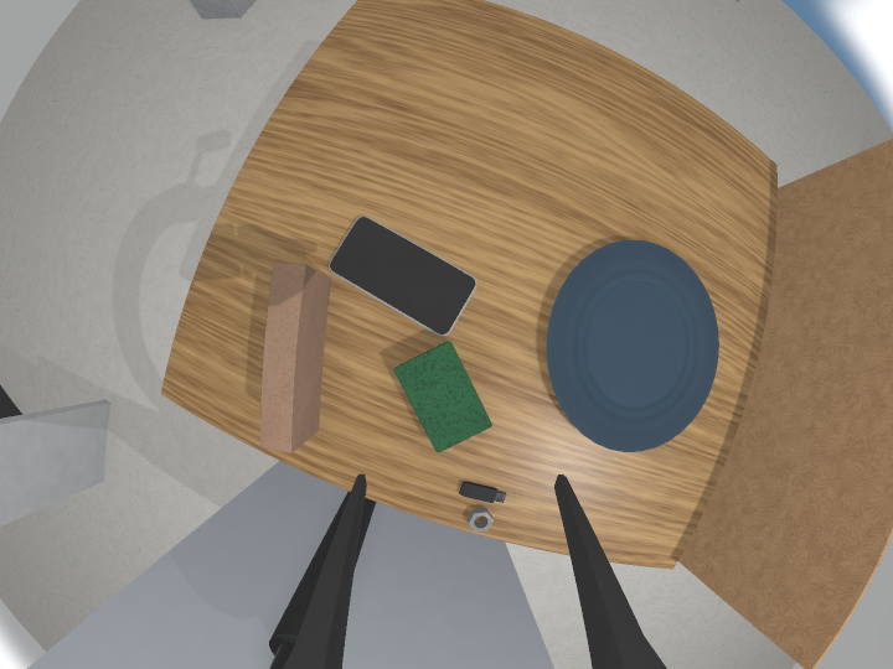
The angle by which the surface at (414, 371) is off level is 0°.
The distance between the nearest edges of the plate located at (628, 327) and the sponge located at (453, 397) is 0.078 m.
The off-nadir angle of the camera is 3°.
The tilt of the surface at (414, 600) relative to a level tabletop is 90°.
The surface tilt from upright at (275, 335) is 90°.
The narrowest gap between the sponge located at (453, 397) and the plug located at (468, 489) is 0.054 m.
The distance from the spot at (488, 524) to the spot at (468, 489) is 0.051 m.
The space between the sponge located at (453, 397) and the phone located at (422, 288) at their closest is 0.006 m.
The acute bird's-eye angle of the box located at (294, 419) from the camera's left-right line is 84°.
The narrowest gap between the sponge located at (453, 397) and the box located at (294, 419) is 0.084 m.
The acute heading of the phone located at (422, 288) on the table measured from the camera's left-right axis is 30°.
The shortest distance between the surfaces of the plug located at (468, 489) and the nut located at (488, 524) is 0.010 m.
